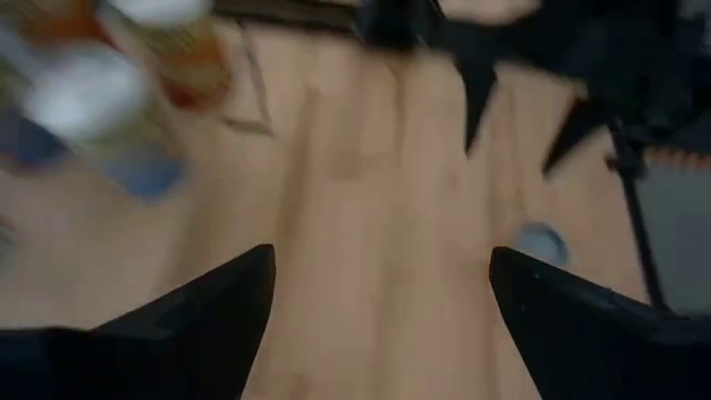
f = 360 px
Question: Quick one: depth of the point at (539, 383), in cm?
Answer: Somewhere near 8.5 cm.

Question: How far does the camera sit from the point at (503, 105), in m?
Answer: It's 0.580 m away.

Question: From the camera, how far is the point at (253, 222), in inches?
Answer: Close to 18.1 in.

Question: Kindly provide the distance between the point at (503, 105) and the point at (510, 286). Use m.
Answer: Straight line: 0.552 m.

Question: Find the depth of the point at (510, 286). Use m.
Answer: Close to 0.096 m.

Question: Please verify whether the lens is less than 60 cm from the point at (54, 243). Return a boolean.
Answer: true

